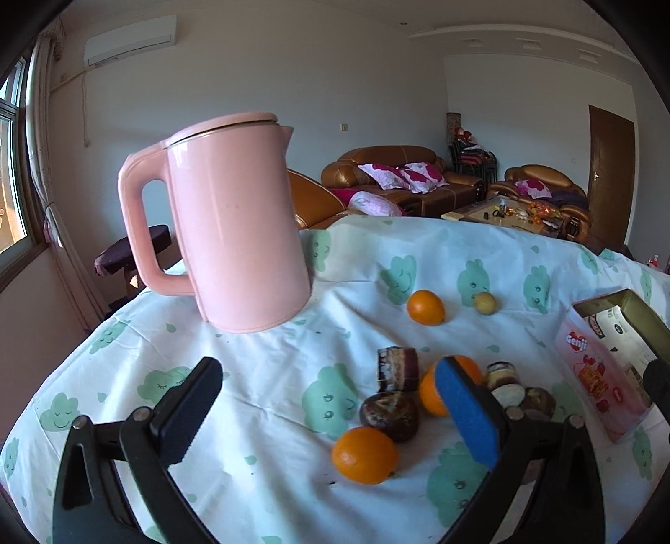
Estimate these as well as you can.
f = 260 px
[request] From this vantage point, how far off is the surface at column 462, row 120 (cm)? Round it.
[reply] About 331 centimetres
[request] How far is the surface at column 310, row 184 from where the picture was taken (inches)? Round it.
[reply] About 46 inches
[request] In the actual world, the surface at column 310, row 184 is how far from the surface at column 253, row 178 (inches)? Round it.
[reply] About 41 inches
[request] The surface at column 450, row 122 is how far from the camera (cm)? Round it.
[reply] About 348 centimetres
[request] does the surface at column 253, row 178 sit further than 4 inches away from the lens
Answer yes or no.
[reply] Yes
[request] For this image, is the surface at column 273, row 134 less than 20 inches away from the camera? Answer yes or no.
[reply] Yes
